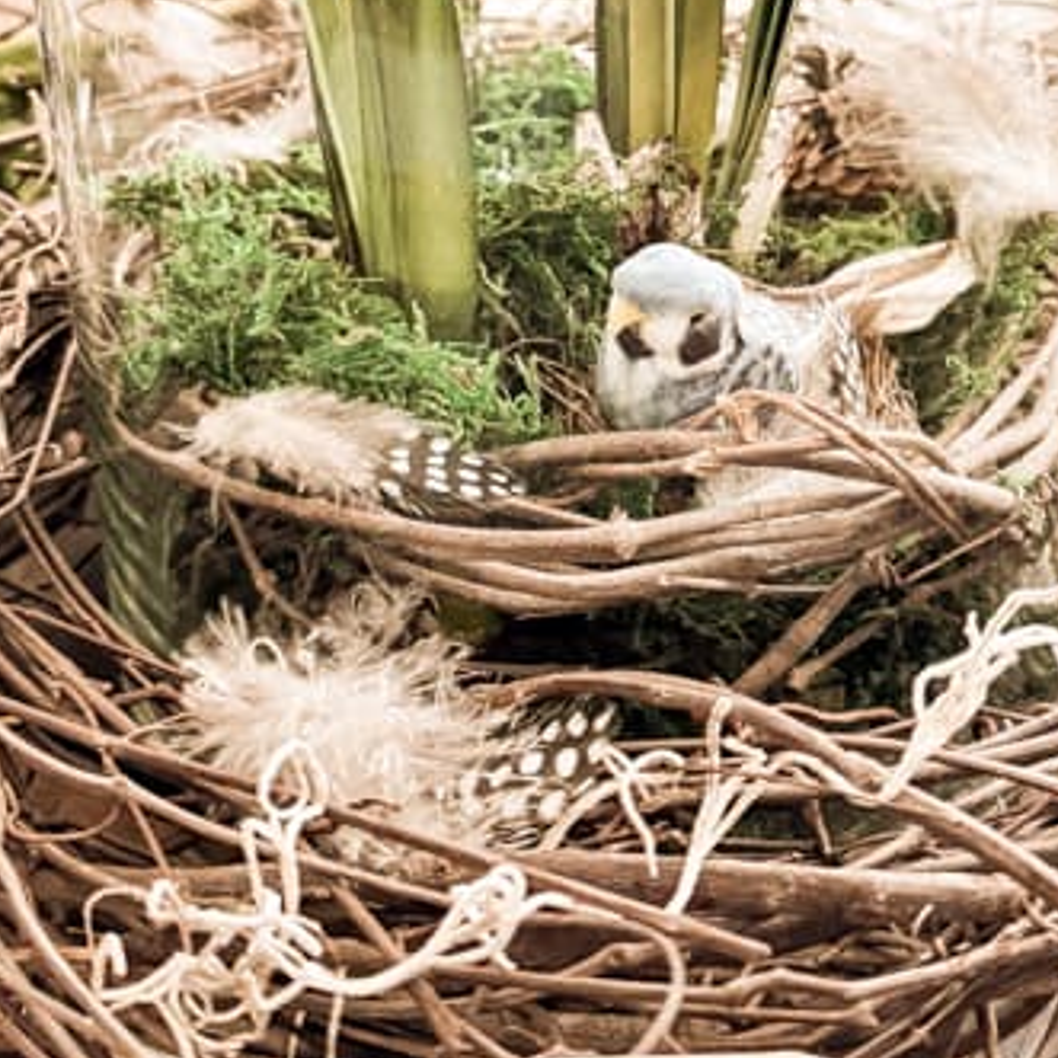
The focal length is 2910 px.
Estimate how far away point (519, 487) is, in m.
0.418
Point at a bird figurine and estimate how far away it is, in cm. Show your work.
Pixel: (765, 334)
Edge pixels: (602, 353), (970, 286)
Size in pixels = √((970 - 602)² + (353 - 286)²) = 374 px
Real size ≈ 5.4 cm
Distance from the camera = focal length · real size / size in pixels = 2910 · 5.4 / 374 = 42.0 cm
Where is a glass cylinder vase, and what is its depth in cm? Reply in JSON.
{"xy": [634, 91], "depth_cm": 45.3}
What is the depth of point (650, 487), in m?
0.419
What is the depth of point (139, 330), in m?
0.445
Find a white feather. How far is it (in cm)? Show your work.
Pixel: (385, 727)
Edge pixels: (183, 669), (602, 784)
Size in pixels = √((602 - 183)² + (784 - 669)²) = 434 px
Real size ≈ 6.1 cm
Distance from the camera = focal length · real size / size in pixels = 2910 · 6.1 / 434 = 40.9 cm
